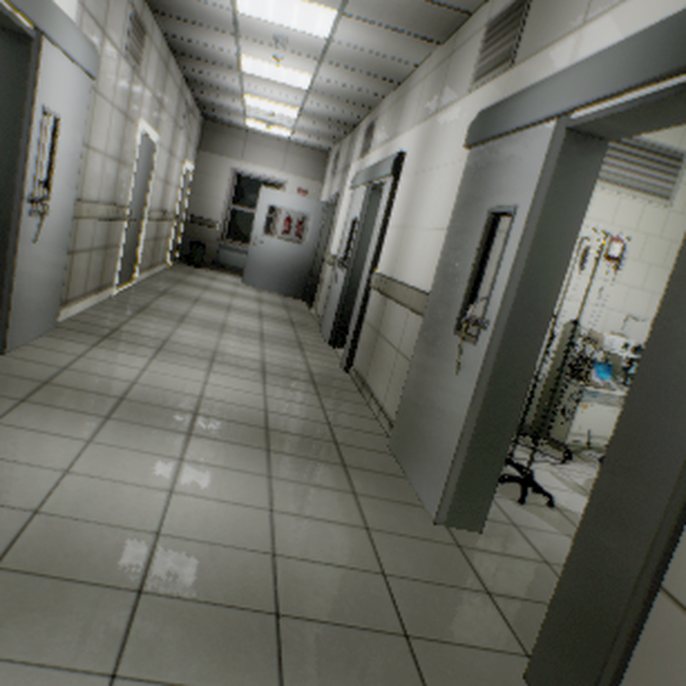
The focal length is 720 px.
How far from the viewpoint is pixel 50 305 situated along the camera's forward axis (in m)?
6.16

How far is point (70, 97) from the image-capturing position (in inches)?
226

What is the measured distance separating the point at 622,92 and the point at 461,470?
1923 mm

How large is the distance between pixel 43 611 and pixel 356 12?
6.09m

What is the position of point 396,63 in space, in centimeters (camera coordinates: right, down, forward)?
(56, -292, 825)

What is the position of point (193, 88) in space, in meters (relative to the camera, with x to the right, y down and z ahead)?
(-2.67, -4.37, 13.37)

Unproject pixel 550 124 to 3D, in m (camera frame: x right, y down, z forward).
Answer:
(1.00, -1.02, 3.67)

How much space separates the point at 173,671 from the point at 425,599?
1.25 m

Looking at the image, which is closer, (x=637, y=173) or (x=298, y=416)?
(x=298, y=416)

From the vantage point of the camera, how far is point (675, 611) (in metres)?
1.94

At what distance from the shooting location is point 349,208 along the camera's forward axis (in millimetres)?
10788

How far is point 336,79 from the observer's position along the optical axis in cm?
975

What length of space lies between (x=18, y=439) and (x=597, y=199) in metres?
5.43

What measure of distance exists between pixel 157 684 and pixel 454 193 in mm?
4272

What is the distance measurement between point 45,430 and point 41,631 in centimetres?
194

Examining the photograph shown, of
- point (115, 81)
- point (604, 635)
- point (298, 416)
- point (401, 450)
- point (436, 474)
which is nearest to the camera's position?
point (604, 635)

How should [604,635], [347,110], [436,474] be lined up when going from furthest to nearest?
[347,110] > [436,474] > [604,635]

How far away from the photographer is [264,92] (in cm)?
1201

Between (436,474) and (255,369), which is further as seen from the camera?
(255,369)

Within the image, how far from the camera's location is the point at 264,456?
14.2 feet

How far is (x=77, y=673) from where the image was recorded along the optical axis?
75.3 inches

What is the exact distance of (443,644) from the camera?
102 inches
